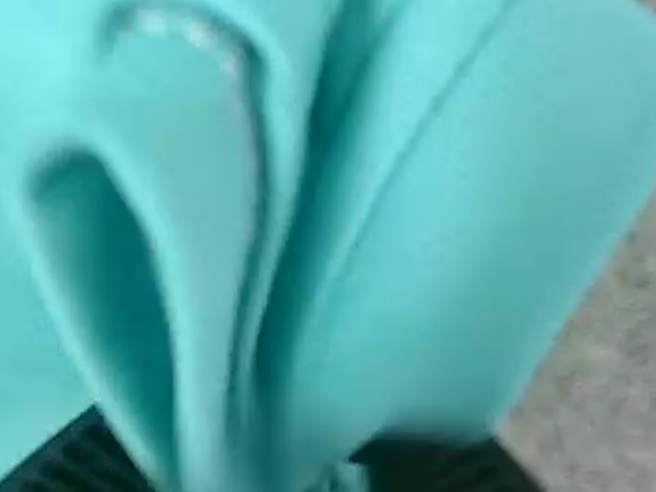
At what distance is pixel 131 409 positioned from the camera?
0.109 metres

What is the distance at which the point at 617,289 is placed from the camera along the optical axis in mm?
154

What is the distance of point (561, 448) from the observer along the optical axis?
16.5 cm

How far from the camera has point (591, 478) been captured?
6.70 inches

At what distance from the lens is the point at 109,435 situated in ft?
0.349

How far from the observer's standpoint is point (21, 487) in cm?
9.4

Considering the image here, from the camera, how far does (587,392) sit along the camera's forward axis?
161 millimetres
